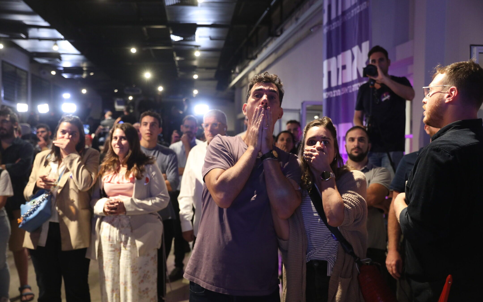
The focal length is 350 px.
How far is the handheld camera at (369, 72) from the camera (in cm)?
288.1
